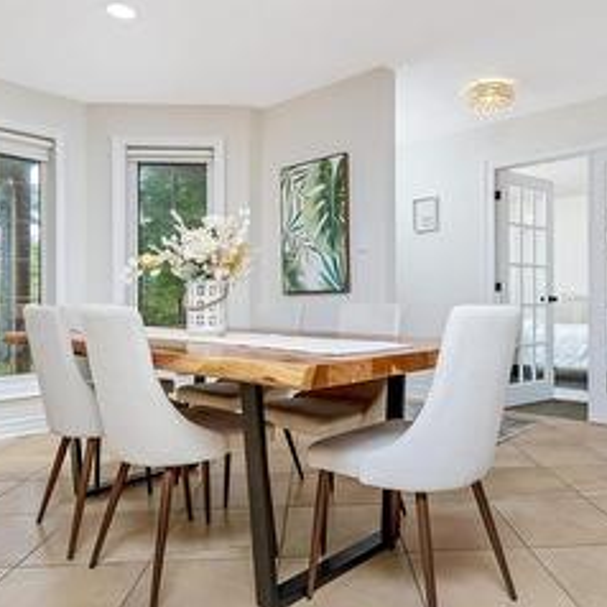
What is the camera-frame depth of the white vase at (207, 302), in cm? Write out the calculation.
Opposite edges: (207, 279), (207, 333)
Actual size across the view ≈ 24.4 cm
Size in pixels = 333 − 279 = 54 px
Focal length ≈ 580 px
Depth = focal length × actual size / size in pixels = 580 × 24.4 / 54 = 262.1 cm
